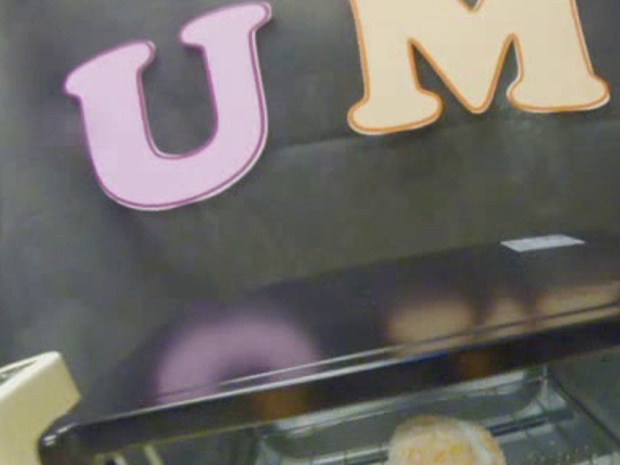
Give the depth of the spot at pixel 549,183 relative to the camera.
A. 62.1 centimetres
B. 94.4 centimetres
A
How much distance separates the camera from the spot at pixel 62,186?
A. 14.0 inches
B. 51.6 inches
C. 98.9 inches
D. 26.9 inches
D
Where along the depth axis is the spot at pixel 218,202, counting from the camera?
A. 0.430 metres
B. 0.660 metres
B
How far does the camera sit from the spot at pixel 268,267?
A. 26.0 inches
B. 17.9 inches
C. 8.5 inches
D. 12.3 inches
A
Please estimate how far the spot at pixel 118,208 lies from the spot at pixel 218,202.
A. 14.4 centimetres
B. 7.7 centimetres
A
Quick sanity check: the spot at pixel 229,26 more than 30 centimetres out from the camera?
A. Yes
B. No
A
